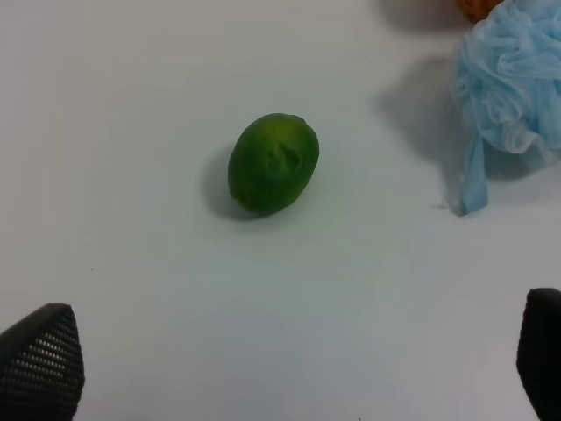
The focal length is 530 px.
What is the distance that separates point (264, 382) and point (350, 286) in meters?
0.06

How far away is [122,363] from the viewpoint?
0.24 meters

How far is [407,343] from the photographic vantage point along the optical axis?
248 millimetres

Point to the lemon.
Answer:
[273, 161]

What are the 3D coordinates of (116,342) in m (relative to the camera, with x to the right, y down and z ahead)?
(-0.076, 0.060, 0.244)

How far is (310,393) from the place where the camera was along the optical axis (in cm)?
24.1

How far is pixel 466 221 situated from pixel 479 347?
0.06m

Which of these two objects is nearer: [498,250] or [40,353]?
[40,353]

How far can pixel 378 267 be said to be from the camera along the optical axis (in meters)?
0.25

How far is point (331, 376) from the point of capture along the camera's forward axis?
0.798 ft

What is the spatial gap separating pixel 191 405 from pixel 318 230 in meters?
0.10

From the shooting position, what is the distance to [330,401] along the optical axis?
24.1 centimetres

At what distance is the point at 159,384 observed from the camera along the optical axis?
0.24 metres

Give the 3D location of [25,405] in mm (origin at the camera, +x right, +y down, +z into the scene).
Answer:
(-46, 35, 96)

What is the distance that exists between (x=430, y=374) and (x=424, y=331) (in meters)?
0.02

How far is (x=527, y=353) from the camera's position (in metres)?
0.12

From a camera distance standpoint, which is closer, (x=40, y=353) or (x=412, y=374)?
(x=40, y=353)
